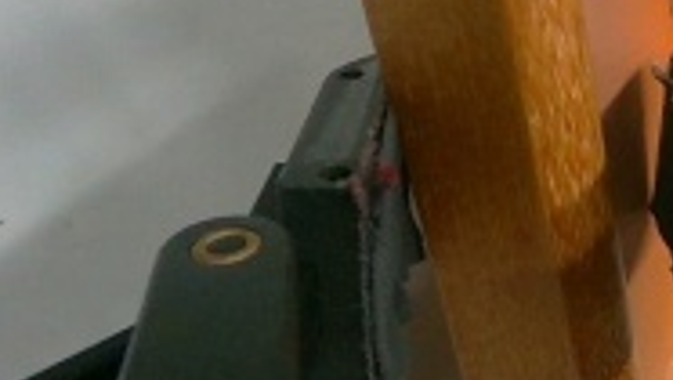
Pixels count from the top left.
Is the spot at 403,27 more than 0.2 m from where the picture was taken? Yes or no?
no

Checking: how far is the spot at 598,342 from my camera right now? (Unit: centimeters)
9.1 cm

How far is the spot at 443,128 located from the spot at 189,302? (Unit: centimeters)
3.2 cm

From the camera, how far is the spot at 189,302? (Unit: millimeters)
67 mm

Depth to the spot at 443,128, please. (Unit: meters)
0.084 m

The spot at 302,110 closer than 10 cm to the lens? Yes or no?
no

